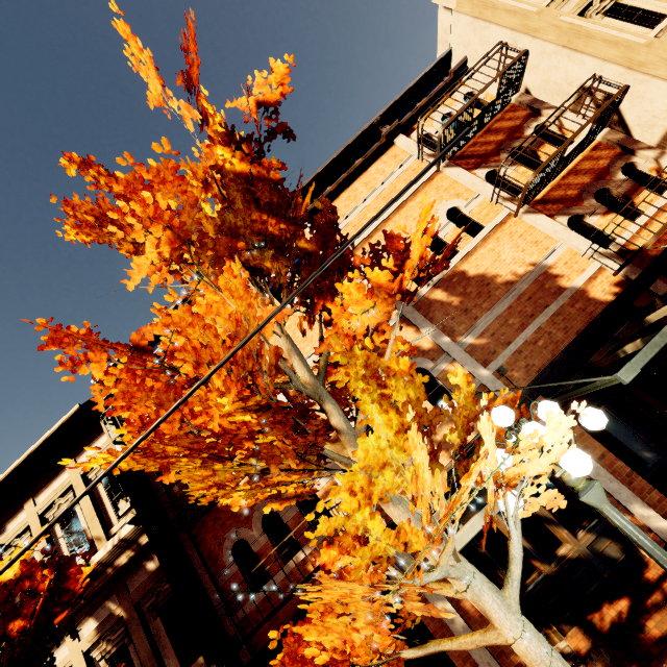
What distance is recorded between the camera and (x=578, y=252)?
811 centimetres

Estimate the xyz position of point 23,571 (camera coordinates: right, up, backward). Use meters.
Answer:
(-5.58, -4.29, -6.00)

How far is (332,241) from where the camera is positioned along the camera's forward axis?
5.12 meters

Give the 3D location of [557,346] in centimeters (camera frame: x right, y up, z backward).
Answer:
(508, -30, -759)

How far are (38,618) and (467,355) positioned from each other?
9.74 m

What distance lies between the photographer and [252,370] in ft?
9.87

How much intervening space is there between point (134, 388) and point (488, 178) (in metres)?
10.3

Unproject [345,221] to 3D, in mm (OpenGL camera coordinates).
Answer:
(366, 3417, -10172)

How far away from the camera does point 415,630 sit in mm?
6867

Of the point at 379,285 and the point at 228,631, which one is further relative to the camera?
the point at 228,631

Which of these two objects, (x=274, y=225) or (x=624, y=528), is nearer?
(x=624, y=528)

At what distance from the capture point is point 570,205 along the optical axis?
8531mm

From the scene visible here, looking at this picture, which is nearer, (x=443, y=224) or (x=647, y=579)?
(x=647, y=579)

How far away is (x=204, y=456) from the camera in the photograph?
3.35 metres

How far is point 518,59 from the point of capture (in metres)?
8.82

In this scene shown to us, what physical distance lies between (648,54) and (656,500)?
10342 millimetres

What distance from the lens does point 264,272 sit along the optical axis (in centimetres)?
482

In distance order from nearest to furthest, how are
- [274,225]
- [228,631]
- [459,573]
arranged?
1. [459,573]
2. [274,225]
3. [228,631]

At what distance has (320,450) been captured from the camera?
362 cm

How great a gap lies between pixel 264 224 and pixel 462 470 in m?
4.10

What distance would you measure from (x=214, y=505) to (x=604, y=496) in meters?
8.11

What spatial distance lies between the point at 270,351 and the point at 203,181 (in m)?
2.77

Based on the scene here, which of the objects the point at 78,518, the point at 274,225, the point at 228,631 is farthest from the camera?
the point at 78,518
